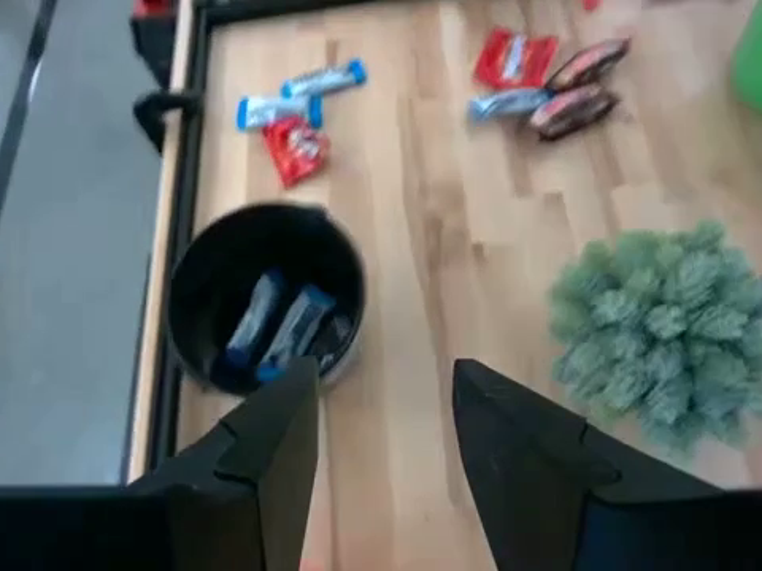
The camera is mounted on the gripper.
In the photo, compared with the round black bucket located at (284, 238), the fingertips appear lower.
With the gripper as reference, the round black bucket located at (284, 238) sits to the left.
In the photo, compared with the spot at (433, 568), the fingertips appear higher.
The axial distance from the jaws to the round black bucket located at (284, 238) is 0.312 meters.
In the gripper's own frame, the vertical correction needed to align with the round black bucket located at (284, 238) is 0.048 meters down.
